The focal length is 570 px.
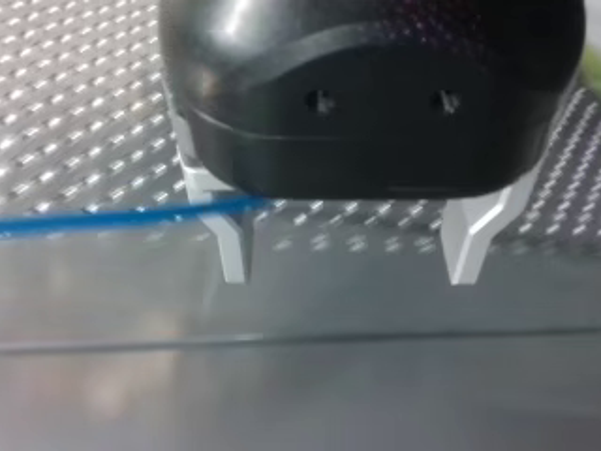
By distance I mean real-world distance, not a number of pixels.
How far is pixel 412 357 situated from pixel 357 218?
0.084 metres

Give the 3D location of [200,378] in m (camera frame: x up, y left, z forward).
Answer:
(-0.059, 0.038, 0.217)

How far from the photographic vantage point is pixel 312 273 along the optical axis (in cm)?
26.9

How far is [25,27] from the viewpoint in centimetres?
34.3

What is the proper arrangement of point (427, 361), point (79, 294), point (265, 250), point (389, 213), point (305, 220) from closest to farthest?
point (79, 294) → point (427, 361) → point (265, 250) → point (305, 220) → point (389, 213)

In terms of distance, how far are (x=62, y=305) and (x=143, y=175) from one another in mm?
83

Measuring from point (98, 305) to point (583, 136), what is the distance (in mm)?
370

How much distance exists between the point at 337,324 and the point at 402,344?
3.1 centimetres

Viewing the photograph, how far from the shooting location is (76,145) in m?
0.286

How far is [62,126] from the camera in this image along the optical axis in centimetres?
29.2

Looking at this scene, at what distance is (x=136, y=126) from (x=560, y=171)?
10.89 inches

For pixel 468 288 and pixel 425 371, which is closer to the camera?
pixel 425 371

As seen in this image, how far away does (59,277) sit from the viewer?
0.232 meters

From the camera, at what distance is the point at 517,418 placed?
0.243 metres

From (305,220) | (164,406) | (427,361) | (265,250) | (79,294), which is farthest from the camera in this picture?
(305,220)

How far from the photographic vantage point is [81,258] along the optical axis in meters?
0.241

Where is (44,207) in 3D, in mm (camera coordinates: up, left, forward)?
(8, 113, 255)

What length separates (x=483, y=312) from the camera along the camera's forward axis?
280mm

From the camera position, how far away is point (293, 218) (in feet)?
0.953

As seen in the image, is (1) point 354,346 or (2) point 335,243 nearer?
(1) point 354,346

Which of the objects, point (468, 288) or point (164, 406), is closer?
point (164, 406)

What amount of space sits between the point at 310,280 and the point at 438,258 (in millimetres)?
76

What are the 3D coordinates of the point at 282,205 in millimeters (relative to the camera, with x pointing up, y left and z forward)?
(10, 9, 295)
